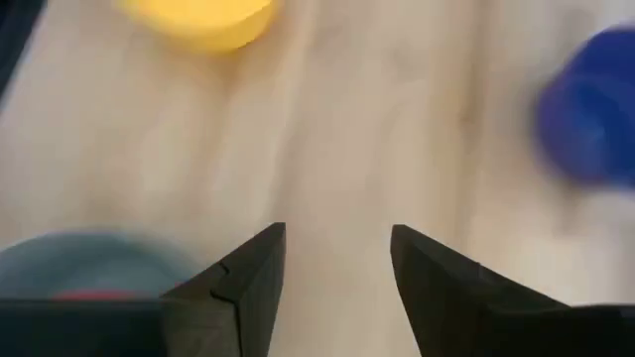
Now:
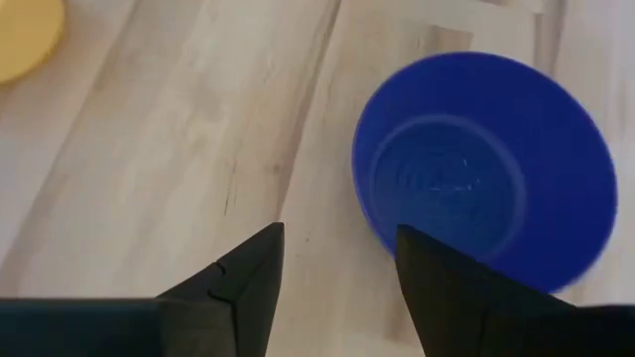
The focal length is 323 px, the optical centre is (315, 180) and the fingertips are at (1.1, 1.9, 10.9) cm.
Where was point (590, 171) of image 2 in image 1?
out of view
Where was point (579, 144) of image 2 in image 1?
out of view
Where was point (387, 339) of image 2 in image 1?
[556, 237]
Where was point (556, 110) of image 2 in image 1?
out of view
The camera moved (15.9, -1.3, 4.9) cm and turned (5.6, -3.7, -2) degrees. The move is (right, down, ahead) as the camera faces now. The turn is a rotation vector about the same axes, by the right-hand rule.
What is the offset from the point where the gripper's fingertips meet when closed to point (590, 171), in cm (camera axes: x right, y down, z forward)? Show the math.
In image 1: out of view, so can't triangulate
Estimated depth ≈ 16.3 cm
Right of the camera ≈ 14.1 cm
Down from the camera ≈ -0.5 cm
From the fingertips = (right, down, depth) - fingertips = (14.1, -0.5, 16.3) - (1.1, 1.9, 10.9) = (13.0, -2.4, 5.4) cm
Is that point where the fingertips would close? no
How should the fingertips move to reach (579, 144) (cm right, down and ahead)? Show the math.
In image 1: out of view, so can't triangulate
Estimated depth ≈ 17.0 cm
Right of the camera ≈ 14.1 cm
Down from the camera ≈ -1.9 cm
From the fingertips = (right, down, depth) - fingertips = (14.1, -1.9, 17.0) - (1.1, 1.9, 10.9) = (13.0, -3.8, 6.1) cm
Is that point where the fingertips would close? no
